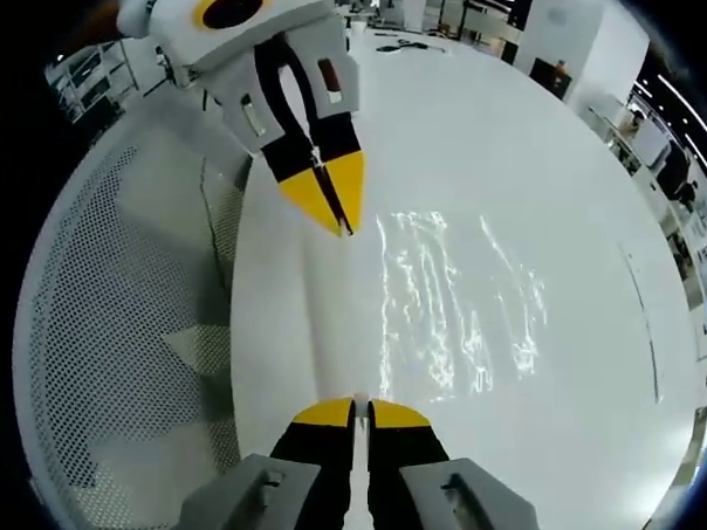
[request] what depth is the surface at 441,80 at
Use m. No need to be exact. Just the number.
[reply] 0.45
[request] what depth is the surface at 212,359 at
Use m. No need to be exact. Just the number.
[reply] 0.17
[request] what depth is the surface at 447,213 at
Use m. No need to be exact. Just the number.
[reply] 0.24
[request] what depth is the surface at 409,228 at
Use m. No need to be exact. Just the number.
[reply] 0.22
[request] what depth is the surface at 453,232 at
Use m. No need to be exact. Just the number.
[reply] 0.22
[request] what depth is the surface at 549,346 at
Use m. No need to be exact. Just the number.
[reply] 0.17
